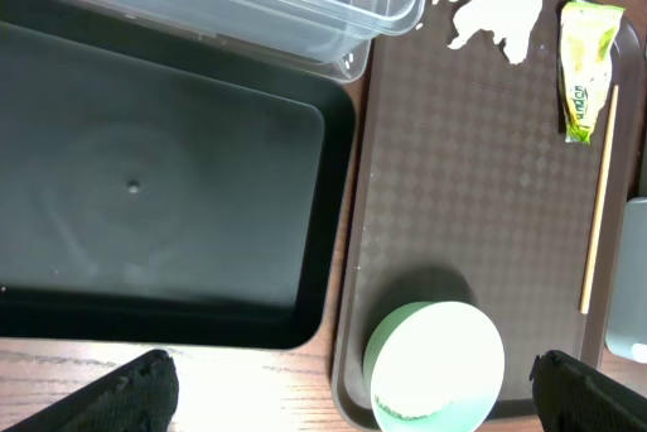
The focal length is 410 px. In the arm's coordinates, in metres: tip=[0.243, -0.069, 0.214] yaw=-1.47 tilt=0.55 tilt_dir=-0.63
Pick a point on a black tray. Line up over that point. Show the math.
Black tray: pixel (150, 150)
Where the gripper would land: (237, 257)
Error right in the image ≈ -0.056 m
Error up in the image ≈ 0.074 m
Image right, in the arm's axes = (cos(yaw), sin(yaw)) = (cos(-1.47), sin(-1.47)) = (0.101, -0.995)
Image up, in the arm's axes = (-sin(yaw), cos(yaw)) = (0.995, 0.101)
Move = error right * image right + error up * image up = -0.056 * (0.101, -0.995) + 0.074 * (0.995, 0.101) = (0.068, 0.063) m
New position = tip + move = (0.243, -0.069) + (0.068, 0.063) = (0.311, -0.006) m
Distance to move = sqrt(0.068^2 + 0.063^2) = 0.093 m
Lined up to begin with (within 0.02 m)? 0.093 >= 0.02, so no
